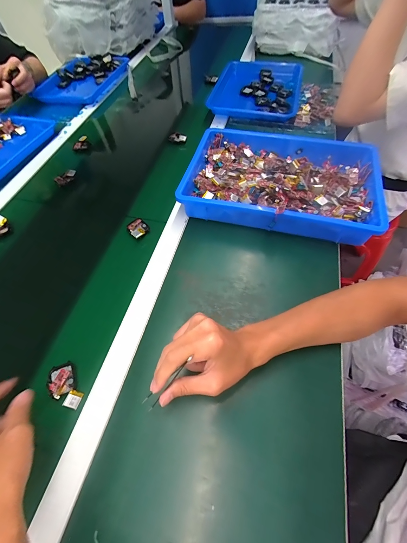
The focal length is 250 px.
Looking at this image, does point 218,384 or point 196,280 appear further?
point 196,280

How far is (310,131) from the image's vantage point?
672 millimetres

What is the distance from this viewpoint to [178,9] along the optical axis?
53.39 inches

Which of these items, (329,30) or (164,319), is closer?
(164,319)

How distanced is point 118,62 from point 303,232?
0.988 m

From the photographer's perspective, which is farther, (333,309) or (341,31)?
(341,31)

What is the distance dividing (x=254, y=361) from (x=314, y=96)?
799mm

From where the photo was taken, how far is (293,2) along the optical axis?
2.735ft

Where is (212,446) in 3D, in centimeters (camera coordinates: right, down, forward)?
(1.1, 22.0, 31.0)

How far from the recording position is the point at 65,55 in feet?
3.475

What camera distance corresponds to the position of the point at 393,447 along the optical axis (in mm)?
376

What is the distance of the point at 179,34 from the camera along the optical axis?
1166mm

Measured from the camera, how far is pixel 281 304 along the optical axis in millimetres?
408

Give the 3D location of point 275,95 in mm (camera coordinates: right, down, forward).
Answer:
(212, -515, 724)

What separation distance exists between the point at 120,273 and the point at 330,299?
14.44 inches

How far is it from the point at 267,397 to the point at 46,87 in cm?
118.6

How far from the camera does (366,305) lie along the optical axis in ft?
1.095

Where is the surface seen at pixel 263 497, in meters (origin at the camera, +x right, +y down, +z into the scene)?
(0.069, 0.259, 0.283)

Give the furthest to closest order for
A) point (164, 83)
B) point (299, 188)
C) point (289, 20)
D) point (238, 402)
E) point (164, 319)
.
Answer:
point (164, 83)
point (289, 20)
point (299, 188)
point (164, 319)
point (238, 402)

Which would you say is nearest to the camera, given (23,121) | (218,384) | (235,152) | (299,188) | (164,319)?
(218,384)

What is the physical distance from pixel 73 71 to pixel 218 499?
4.227 ft

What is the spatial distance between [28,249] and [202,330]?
486 mm

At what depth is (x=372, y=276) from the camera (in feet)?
2.482
